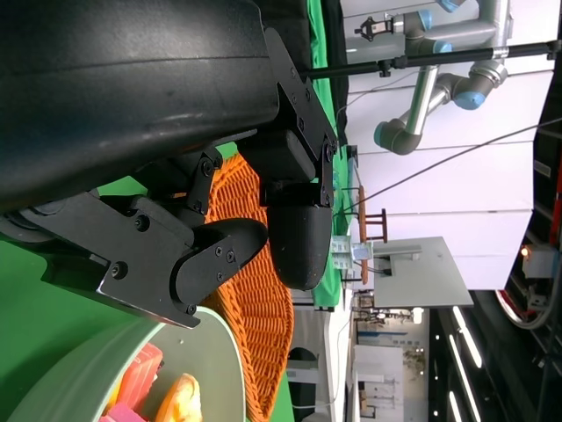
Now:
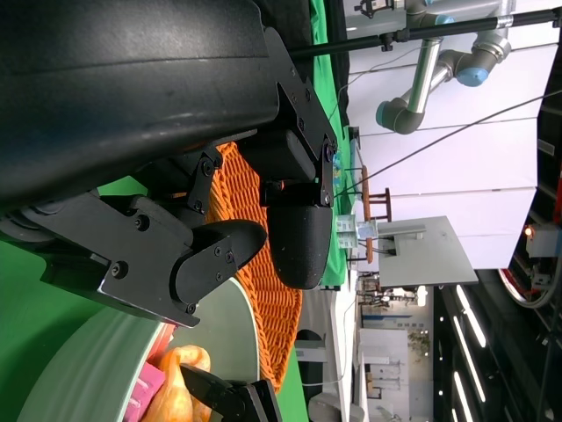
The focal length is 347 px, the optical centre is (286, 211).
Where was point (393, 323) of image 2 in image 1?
[389, 340]
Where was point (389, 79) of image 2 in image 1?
[388, 99]
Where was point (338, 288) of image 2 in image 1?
[332, 309]
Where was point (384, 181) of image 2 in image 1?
[380, 203]
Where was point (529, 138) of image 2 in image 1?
[525, 161]
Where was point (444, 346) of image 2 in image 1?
[440, 365]
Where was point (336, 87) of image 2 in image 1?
[335, 108]
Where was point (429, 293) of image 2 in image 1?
[425, 311]
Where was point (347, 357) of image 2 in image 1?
[340, 377]
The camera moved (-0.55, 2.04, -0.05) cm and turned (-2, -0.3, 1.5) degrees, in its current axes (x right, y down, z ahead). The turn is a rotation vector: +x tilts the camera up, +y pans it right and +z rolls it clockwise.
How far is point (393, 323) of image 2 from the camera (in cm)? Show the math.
Same point in image 1: (389, 340)
Lens distortion: small
Without the rotation = (389, 340) rotated by (2, 0.3, -1.5) degrees = (393, 324)
Parallax in y = 324 − 323 = 1 px, too small to triangulate
Estimated depth ≈ 556.3 cm
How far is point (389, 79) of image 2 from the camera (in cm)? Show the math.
Same point in image 1: (388, 99)
Lens distortion: small
Without the rotation = (388, 99) rotated by (2, 0.3, -1.5) degrees = (388, 83)
Parallax in y = 83 − 79 = 4 px, too small to triangulate
Estimated depth ≈ 179.0 cm
